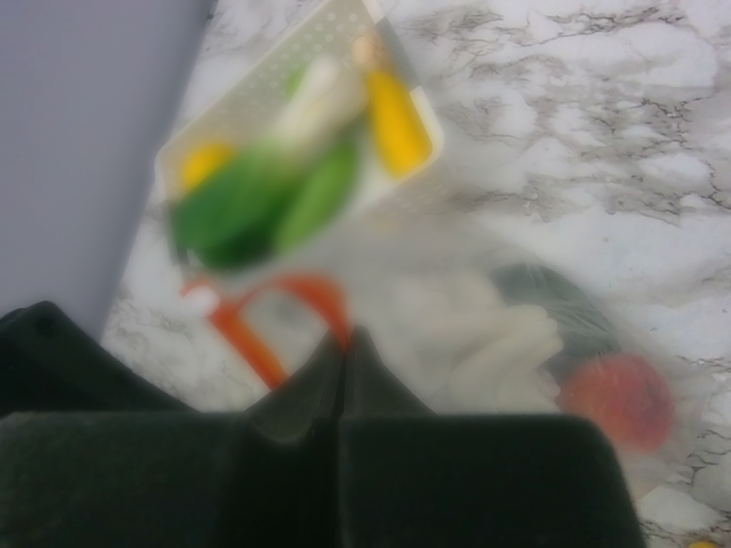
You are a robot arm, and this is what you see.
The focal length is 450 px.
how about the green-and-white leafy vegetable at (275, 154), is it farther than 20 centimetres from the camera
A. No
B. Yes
B
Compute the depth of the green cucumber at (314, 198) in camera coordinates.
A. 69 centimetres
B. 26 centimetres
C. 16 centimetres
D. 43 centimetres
D
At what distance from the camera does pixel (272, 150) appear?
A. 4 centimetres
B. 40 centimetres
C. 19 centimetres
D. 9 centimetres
B
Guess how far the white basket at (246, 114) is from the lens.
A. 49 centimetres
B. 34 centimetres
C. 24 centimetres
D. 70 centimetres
A
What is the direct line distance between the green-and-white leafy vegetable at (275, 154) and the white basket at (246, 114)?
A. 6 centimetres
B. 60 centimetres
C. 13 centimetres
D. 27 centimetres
C
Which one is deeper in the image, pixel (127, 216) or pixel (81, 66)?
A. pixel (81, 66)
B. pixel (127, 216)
B
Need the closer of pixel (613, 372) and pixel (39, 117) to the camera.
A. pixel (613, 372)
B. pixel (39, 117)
A
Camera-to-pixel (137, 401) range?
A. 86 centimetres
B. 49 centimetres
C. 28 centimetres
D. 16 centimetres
D
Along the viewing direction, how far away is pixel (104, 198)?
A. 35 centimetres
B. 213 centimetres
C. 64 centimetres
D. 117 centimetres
C
